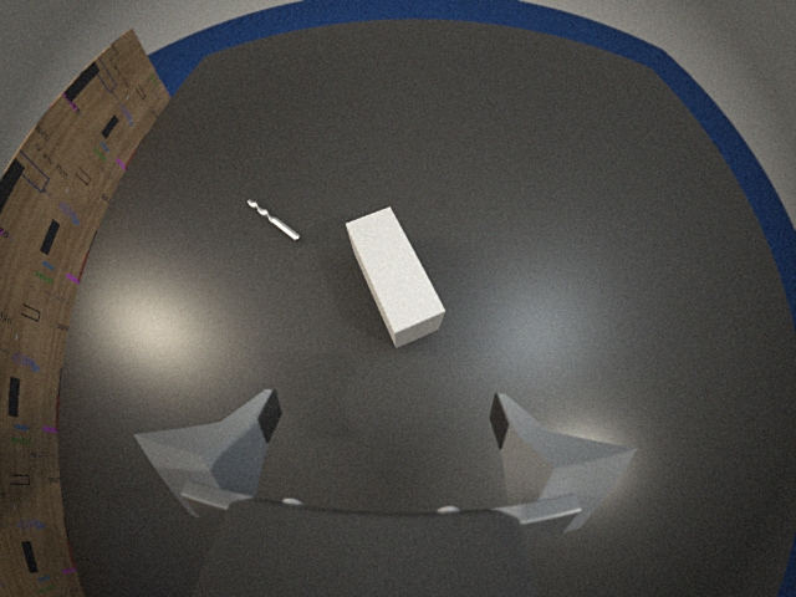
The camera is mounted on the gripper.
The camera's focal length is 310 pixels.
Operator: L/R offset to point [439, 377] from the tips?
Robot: Right: 31 millimeters.
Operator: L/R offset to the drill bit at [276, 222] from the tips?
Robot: Left: 92 millimeters.
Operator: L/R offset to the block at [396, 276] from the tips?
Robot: Right: 3 millimeters.
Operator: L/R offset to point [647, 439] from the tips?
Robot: Right: 194 millimeters.
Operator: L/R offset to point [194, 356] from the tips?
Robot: Left: 149 millimeters.
